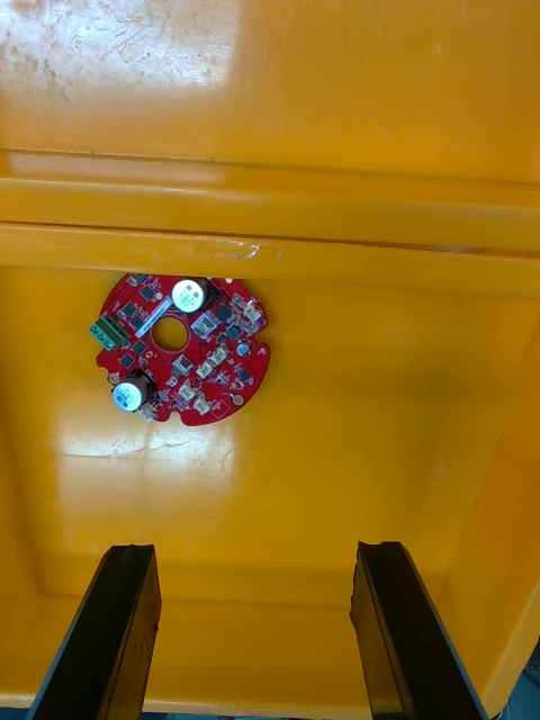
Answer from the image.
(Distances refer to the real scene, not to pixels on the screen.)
### Distance between the spot at (176, 146) and the spot at (188, 243) please
Tell me briefly.
approx 7.3 centimetres

### In three-dimensional space, how far apart are the spot at (63, 298) and the spot at (154, 167)? Tell me briefly.
approx 8.9 centimetres

### Identify whichever of the spot at (154, 167) and the spot at (188, 243) lies farther from the camera. Tell me briefly.
Farther: the spot at (154, 167)

### Say which is nearer to the lens: the spot at (63, 298) or the spot at (176, 146). Tell me briefly.
The closer one is the spot at (176, 146).

### Does the spot at (226, 143) or the spot at (21, 187) sit farther from the camera? Tell me briefly.
Probably the spot at (226, 143).

### Give the depth of the spot at (272, 62) relative to the camera. Tell me briefly.
I'd estimate 18.7 centimetres.

